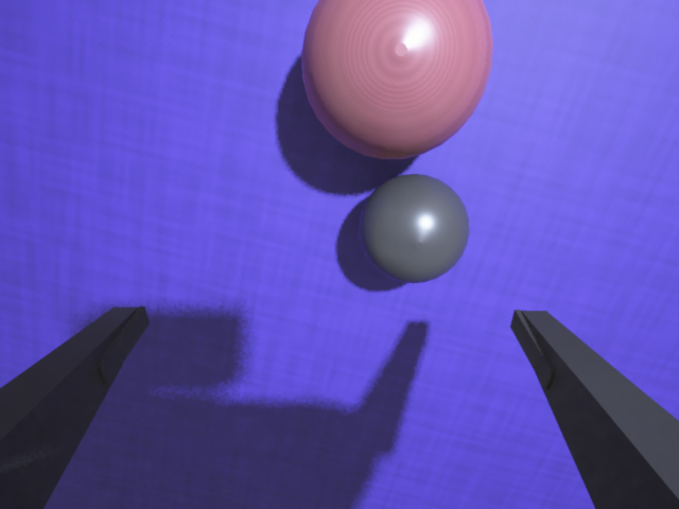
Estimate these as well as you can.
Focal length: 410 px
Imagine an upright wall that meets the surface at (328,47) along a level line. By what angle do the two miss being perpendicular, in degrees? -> Roughly 39°
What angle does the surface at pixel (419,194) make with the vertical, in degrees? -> Roughly 40°
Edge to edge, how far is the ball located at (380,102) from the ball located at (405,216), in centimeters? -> Roughly 0.8 cm
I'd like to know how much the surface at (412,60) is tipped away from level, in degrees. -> Roughly 10°
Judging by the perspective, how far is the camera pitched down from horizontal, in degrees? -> Roughly 71°
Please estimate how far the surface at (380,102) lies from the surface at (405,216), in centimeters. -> Roughly 3.9 cm
